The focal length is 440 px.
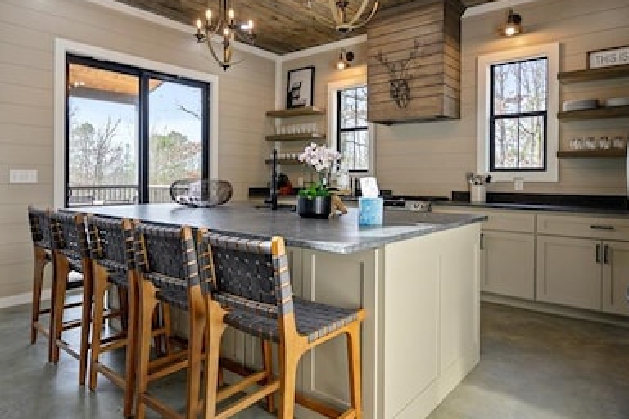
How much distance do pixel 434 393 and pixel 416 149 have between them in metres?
3.22

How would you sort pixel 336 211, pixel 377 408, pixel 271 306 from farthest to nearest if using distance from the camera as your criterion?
pixel 336 211 > pixel 377 408 > pixel 271 306

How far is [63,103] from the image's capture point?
413 cm

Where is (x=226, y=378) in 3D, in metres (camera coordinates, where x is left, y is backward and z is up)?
(0.51, -2.62, -0.96)

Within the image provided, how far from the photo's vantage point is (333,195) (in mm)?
2616

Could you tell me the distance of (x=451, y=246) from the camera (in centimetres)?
245

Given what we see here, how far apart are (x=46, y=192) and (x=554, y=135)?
4.86m

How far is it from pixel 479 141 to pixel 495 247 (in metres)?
1.18

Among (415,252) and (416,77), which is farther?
(416,77)

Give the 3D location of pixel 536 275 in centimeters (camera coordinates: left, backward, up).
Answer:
(-190, -392, -55)

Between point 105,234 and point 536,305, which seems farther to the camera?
point 536,305

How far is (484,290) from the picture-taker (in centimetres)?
426

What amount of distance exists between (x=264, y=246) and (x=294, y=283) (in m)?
0.74

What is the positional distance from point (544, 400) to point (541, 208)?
1845 millimetres

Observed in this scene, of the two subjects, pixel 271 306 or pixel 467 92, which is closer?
pixel 271 306

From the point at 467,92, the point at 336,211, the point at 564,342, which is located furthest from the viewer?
the point at 467,92

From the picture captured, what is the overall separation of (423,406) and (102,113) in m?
4.10

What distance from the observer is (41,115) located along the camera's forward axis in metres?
4.02

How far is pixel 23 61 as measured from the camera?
12.6ft

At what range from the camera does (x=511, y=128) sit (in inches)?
178

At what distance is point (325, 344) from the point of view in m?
2.08

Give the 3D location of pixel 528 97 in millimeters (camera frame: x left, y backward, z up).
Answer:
(-2127, -4390, 1135)

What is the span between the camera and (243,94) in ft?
19.3
